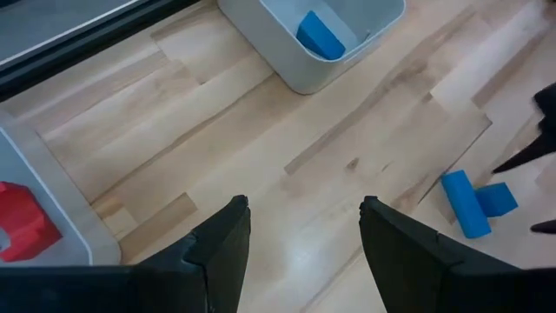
[request] lateral offset of the red block at column 28, row 226 from the gripper fingers?
a) right 22.8 cm b) left 22.8 cm
[reply] b
[request] Relative to the TCP, is the blue block at column 458, row 188 off to the right?
a) No b) Yes
[reply] b
[request] I want to point straight at the red block at column 28, row 226. In my camera view, up or down?
a) down b) up
[reply] a
[request] How far does the hand need to go straight ahead to be even with the red block at column 28, row 226?
a) 10.8 cm b) 5.5 cm c) 1.4 cm d) 2.8 cm
[reply] a
